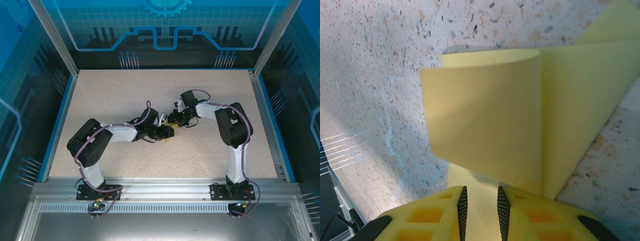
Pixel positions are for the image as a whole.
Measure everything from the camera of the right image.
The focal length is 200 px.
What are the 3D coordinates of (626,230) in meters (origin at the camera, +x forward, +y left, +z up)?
(0.060, -0.045, -0.033)

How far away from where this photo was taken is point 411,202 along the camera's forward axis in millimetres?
72

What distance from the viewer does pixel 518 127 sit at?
7.1 centimetres

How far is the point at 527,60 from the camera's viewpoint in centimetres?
6.2

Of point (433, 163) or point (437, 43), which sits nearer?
point (437, 43)

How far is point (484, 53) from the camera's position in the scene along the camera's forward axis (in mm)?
75

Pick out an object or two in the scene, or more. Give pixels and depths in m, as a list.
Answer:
- sheet (484, 120): 0.080 m

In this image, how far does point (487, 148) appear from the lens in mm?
85

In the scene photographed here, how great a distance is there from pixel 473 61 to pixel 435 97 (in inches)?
1.39

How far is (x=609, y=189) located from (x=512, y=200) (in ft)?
0.105

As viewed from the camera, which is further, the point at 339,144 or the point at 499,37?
the point at 339,144

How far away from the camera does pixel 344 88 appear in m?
0.226

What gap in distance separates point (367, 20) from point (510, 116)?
13.1 cm

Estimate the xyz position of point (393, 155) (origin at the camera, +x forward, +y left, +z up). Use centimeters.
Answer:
(17.8, 8.0, -3.0)

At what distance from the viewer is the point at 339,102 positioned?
261 millimetres

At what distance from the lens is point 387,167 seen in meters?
0.203

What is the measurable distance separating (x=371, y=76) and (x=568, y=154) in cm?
16.0

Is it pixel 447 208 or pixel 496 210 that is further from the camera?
pixel 496 210
